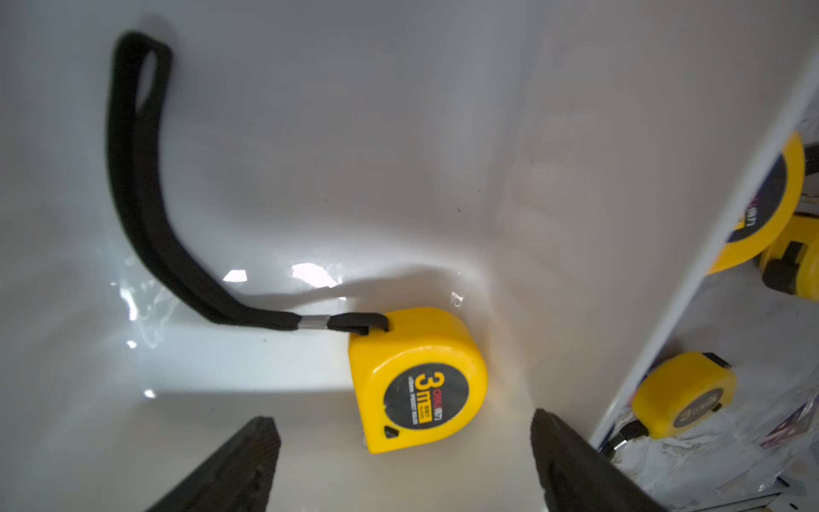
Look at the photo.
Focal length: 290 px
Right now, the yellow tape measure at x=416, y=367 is 19 millimeters from the gripper tips.
